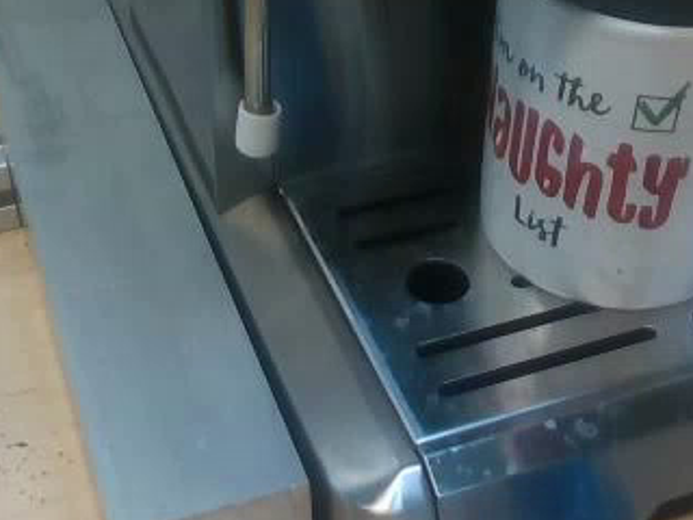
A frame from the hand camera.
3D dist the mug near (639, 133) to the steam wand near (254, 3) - 0.110 meters.
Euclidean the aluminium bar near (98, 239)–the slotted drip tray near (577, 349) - 0.147 meters.
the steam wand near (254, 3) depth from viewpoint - 0.359 meters.
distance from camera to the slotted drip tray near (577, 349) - 0.358 meters.
